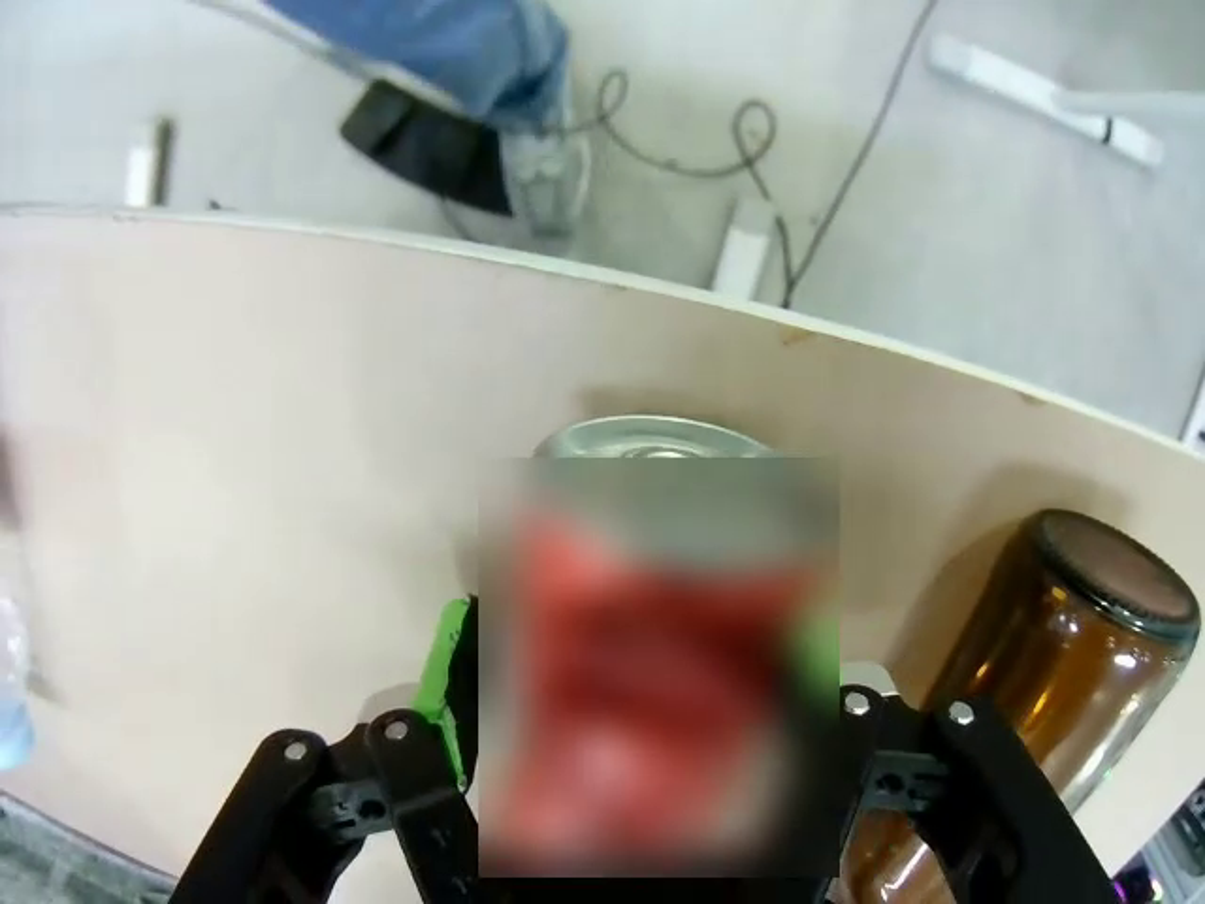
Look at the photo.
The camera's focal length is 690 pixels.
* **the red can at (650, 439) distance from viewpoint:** 133 mm.
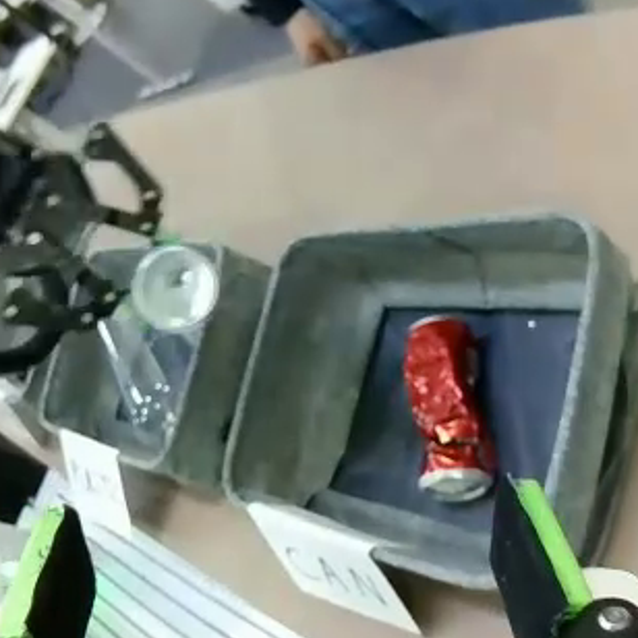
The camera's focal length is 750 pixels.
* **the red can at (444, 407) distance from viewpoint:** 502 mm.
